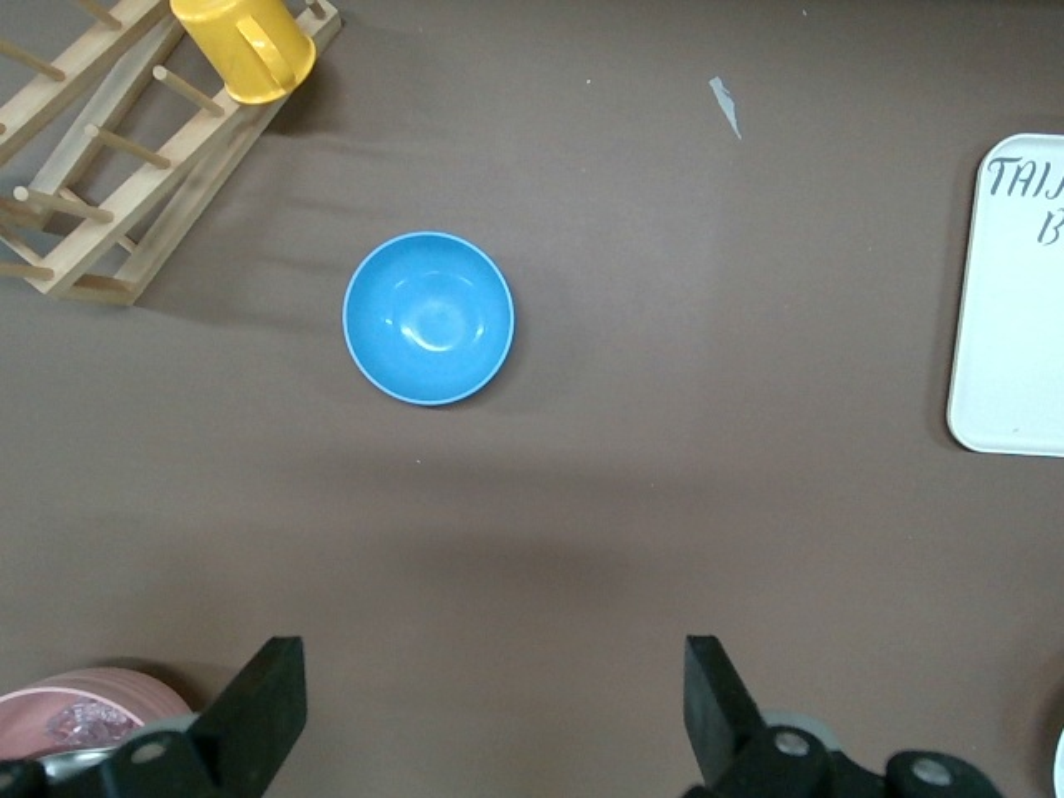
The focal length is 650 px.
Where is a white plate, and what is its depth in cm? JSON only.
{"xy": [1006, 394], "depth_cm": 55.2}
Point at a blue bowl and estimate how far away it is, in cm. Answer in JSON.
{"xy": [426, 303], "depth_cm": 54.1}
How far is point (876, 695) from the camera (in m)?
0.585
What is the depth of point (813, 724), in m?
0.588
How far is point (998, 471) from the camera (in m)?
0.562
